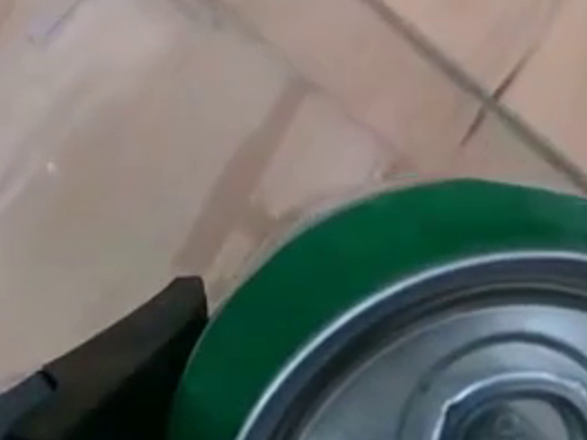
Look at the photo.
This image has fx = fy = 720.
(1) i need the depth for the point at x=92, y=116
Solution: 21.5 cm
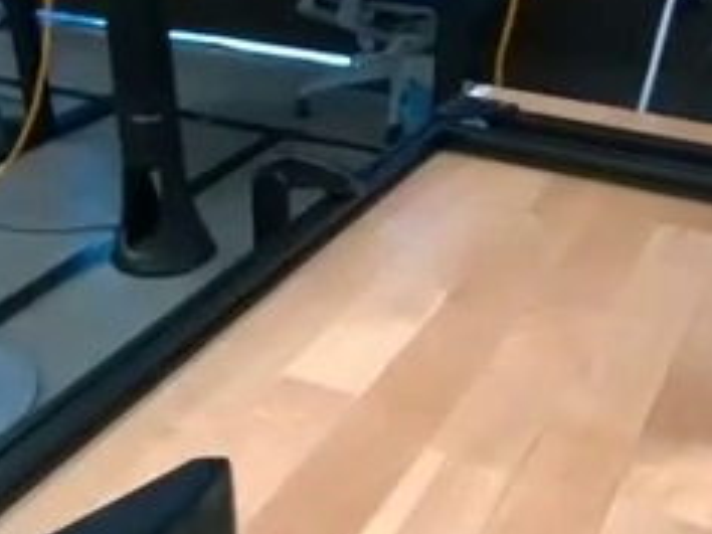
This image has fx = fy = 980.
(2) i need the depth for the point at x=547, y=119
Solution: 82.3 cm
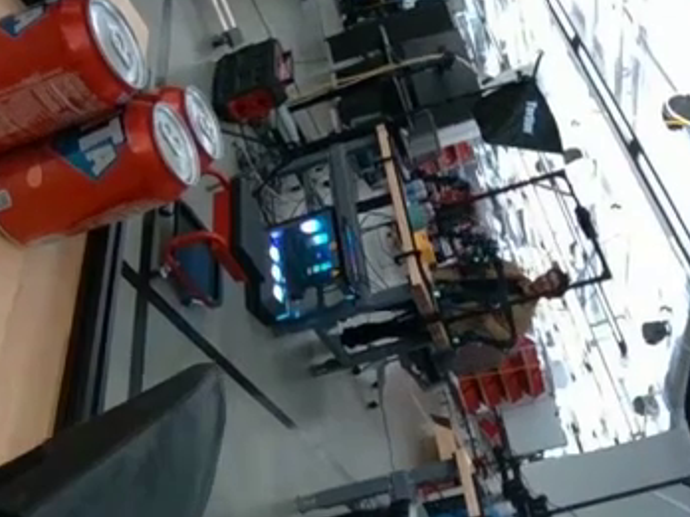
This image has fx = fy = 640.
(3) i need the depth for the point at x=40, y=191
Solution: 40.8 cm
